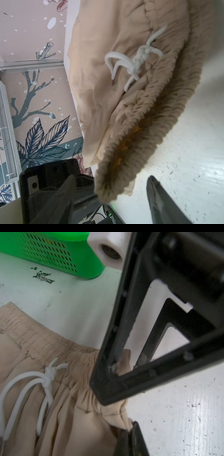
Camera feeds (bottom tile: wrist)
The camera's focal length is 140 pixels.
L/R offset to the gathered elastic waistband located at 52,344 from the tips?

It comes to 10.9 centimeters to the left.

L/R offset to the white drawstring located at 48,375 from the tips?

It comes to 9.8 centimeters to the left.

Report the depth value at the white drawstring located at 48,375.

That's 16.9 centimeters.

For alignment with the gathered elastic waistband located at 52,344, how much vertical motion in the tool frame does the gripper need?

0.4 centimeters up relative to the gripper axis.

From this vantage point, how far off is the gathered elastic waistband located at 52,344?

Roughly 20.0 centimeters from the viewpoint.

